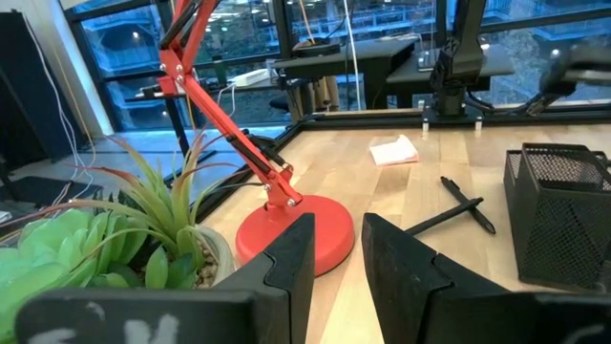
right or left: to end up in the horizontal centre of the frame, which way does the black pen at pixel column 449, row 182 move? Answer: Left
If the black pen at pixel column 449, row 182 stays put, which way does the red desk lamp at pixel column 270, row 219 go to reach it, right or left? Answer: Right
